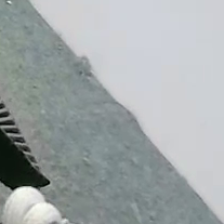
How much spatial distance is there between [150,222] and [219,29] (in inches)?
8.62

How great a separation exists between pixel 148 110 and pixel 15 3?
0.238 m

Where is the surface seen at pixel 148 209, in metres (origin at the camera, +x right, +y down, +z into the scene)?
(0.036, 0.096, 0.481)

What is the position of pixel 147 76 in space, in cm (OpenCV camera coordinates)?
(4.2, -4.2, 59.4)

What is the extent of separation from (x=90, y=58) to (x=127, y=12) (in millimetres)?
75

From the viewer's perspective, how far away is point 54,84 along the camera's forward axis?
0.558 metres

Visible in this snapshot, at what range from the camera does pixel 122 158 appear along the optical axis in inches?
20.50

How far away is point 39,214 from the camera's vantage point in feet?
0.396

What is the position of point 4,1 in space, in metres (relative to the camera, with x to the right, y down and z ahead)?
(-0.142, -0.147, 0.649)

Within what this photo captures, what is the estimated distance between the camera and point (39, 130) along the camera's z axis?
0.475 meters

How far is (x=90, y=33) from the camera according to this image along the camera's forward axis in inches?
25.48

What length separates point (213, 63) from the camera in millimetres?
546

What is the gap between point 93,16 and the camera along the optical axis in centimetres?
64.4

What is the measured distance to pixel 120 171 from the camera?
0.500 metres

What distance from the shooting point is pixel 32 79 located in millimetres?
536

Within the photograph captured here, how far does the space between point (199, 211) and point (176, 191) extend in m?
0.031

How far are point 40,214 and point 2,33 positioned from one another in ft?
1.593

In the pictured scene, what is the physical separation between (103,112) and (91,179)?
126mm
